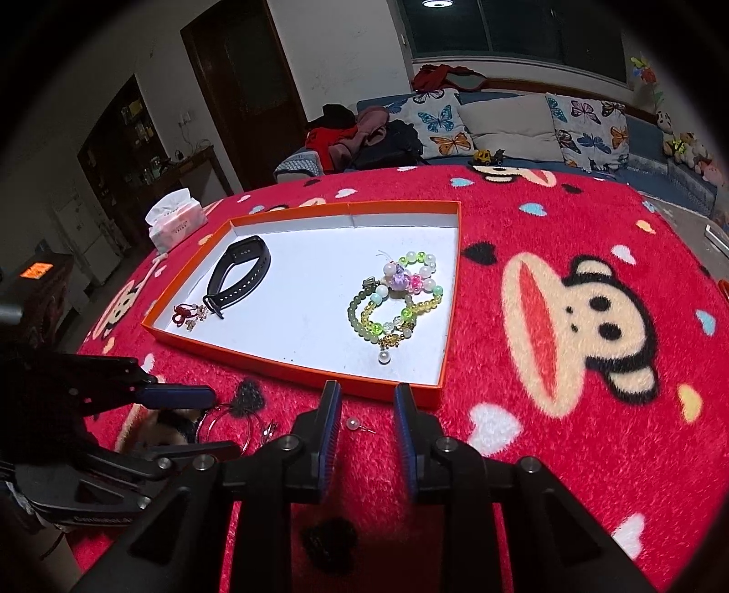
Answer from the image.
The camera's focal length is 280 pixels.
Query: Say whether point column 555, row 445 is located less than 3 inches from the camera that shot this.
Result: no
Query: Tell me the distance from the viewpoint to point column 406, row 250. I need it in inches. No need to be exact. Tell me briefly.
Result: Estimated at 10 inches.
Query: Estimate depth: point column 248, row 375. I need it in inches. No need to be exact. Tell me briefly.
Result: Roughly 8 inches from the viewpoint.
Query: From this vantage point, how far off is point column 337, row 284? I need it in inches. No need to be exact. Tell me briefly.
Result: About 9 inches.
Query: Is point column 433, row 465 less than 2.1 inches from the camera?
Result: no
